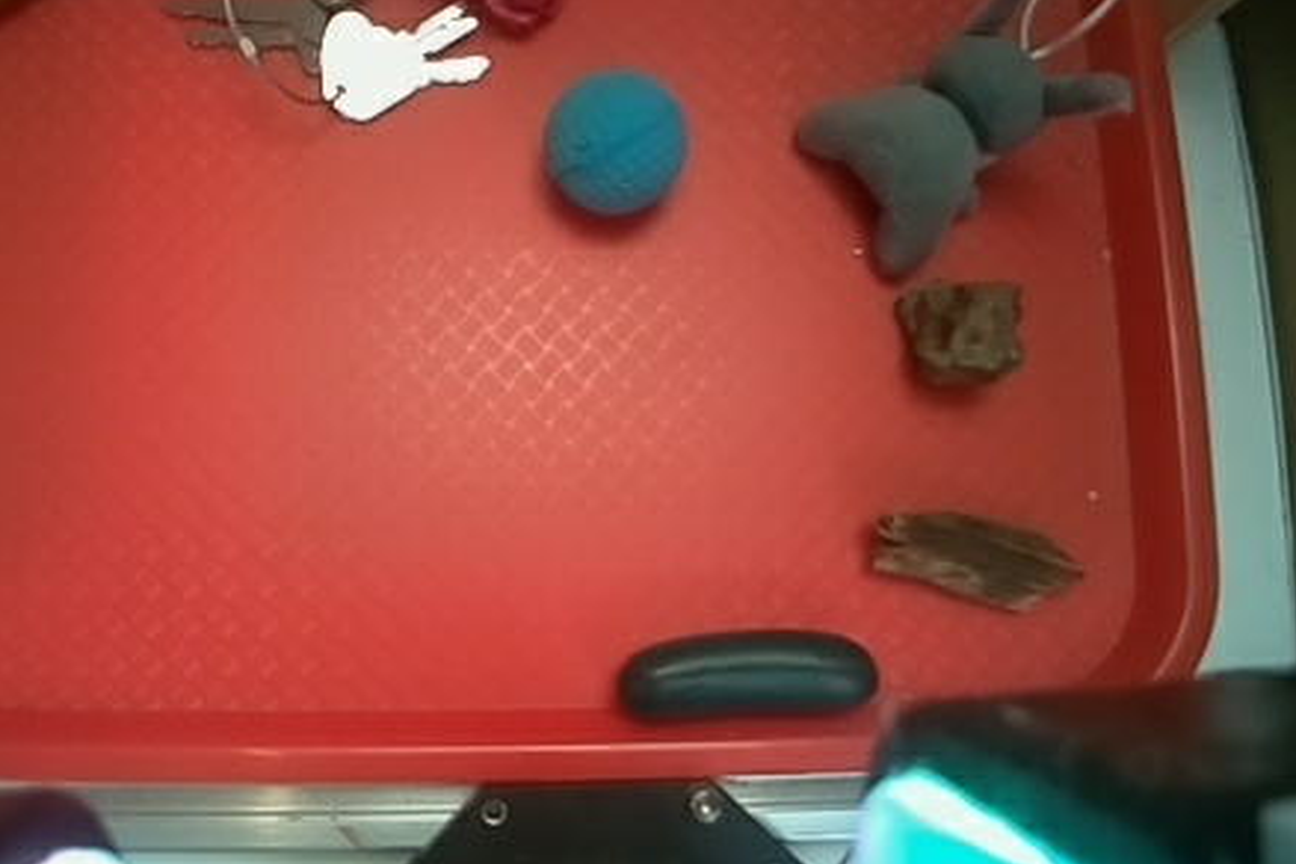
If tape were laid horizontally from the left edge of the picture, which would it reach only using more tape, the dark teal oblong pebble or the rough brownish rock? -> the rough brownish rock
If the image were mistakenly rotated 180 degrees, which side of centre would the rough brownish rock land on, right or left? -> left
